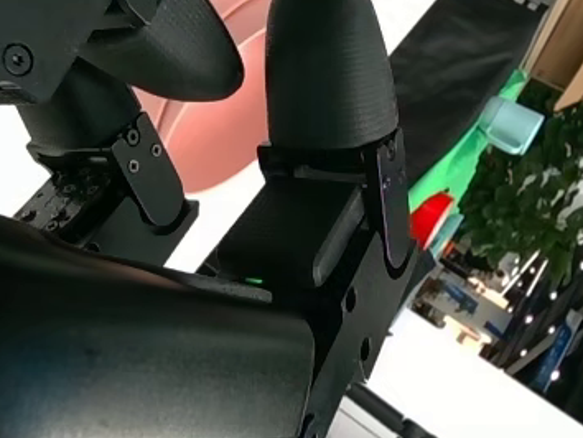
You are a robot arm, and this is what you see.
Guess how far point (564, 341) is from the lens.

485.6 cm

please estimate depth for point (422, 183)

97.4 cm

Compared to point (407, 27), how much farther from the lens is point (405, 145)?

20.8 cm

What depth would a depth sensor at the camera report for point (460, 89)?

104.8 cm

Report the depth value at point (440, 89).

103.9 cm

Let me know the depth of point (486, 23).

108.1 cm

